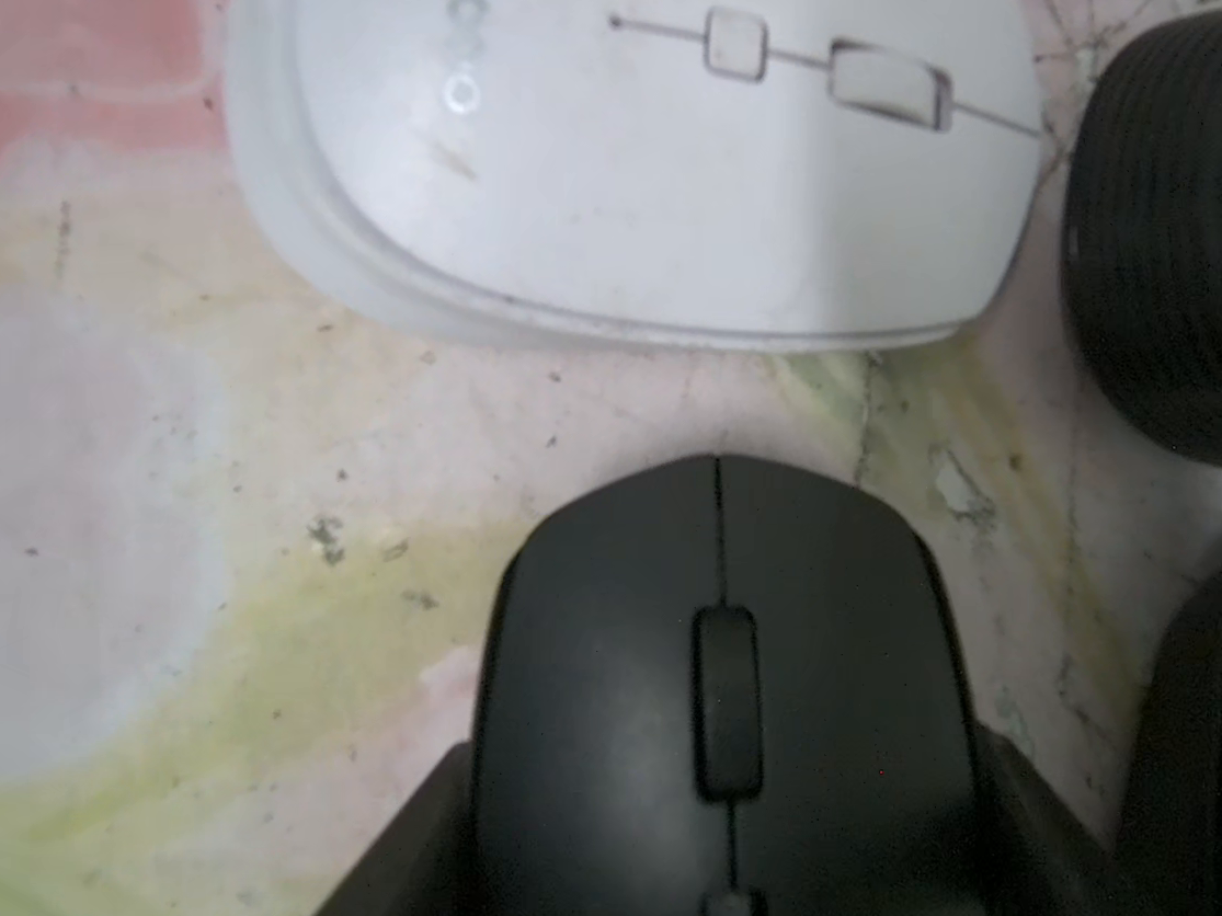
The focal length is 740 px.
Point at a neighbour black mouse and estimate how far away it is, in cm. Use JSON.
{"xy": [727, 828], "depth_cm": 7.3}
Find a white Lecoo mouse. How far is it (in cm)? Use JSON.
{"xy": [632, 84], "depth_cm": 7.5}
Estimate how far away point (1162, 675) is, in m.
0.10
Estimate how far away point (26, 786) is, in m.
0.09
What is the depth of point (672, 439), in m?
0.10
